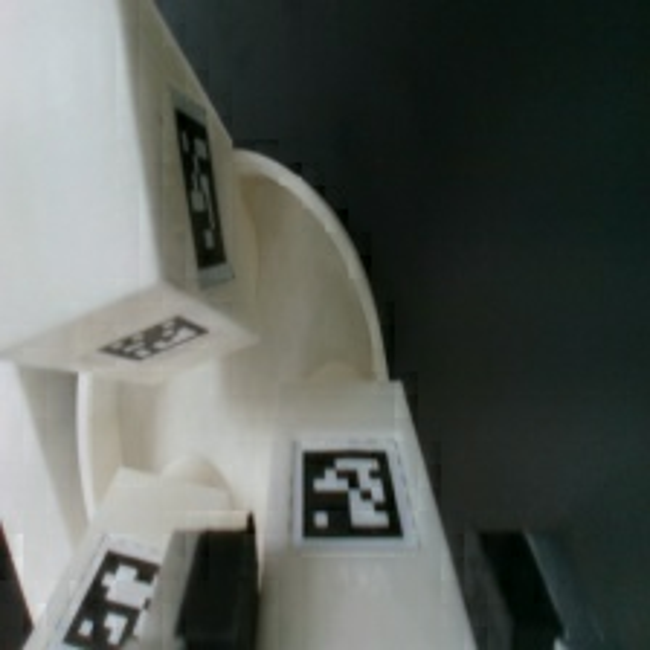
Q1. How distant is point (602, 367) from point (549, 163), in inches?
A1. The distance is about 1.8 in.

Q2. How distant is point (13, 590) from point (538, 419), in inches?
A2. The distance is about 8.3 in.

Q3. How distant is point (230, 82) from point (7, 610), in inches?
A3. The distance is about 6.0 in.

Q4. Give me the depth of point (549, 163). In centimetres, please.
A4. 16.0 cm, roughly.

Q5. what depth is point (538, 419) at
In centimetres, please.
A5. 16.7 cm or so.

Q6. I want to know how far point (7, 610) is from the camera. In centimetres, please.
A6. It's roughly 18.7 cm from the lens.

